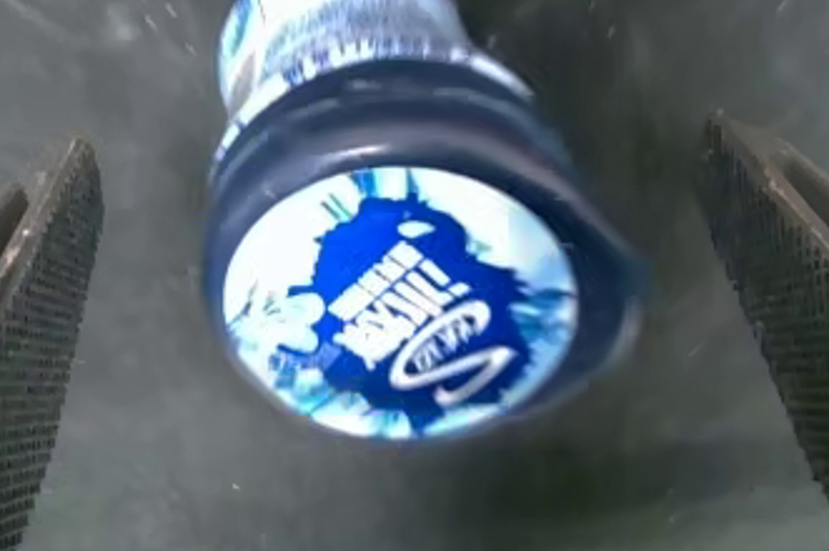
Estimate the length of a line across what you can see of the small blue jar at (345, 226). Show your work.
Physical span ≈ 4.6 cm
Endpoints: (213, 314), (533, 103)
Span in pixels = √((533 - 213)² + (314 - 103)²) = 383 px
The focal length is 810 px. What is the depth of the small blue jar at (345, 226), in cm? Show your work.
Depth = focal length · physical span / span in pixels = 810 · 4.6 / 383 = 9.7 cm
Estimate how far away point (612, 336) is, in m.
0.098
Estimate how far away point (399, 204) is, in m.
0.086
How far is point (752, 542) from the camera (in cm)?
25.1
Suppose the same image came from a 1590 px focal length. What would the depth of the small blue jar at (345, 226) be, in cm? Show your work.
Depth = focal length · physical span / span in pixels = 1590 · 4.6 / 383 = 19.1 cm
